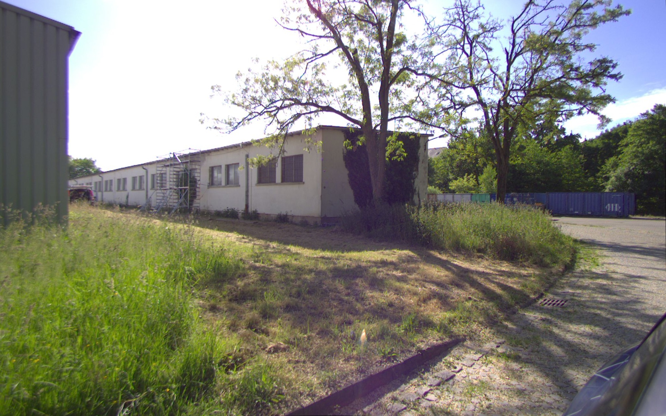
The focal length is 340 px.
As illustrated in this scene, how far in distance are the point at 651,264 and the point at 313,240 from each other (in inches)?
364

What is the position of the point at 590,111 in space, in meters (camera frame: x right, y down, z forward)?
(14.62, -4.97, 19.21)

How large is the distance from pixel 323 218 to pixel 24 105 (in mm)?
11447

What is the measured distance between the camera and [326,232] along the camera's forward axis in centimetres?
1380

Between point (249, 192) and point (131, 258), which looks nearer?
point (131, 258)

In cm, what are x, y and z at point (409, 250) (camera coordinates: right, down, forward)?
(229, 127, 972)

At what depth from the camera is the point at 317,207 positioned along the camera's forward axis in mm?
16044

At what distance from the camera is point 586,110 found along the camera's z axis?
19580 mm

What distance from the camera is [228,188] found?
2197 centimetres

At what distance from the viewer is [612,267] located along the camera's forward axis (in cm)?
842

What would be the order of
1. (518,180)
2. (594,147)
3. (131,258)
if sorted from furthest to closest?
(594,147) → (518,180) → (131,258)

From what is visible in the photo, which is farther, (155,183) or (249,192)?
(155,183)

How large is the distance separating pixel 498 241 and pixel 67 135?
33.6ft

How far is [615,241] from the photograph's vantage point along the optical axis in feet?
46.1

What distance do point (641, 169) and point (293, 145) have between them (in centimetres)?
4956

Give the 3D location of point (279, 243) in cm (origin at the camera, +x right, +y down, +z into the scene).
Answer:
(-148, 116, 1042)

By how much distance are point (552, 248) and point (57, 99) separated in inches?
465

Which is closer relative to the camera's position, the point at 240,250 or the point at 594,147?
the point at 240,250

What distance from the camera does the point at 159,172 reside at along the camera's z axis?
30.6 meters

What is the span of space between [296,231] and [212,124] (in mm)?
5180

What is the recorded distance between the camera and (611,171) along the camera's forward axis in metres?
52.1

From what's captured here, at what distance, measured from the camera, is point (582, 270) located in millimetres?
8251

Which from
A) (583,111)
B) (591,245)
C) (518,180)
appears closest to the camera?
(591,245)
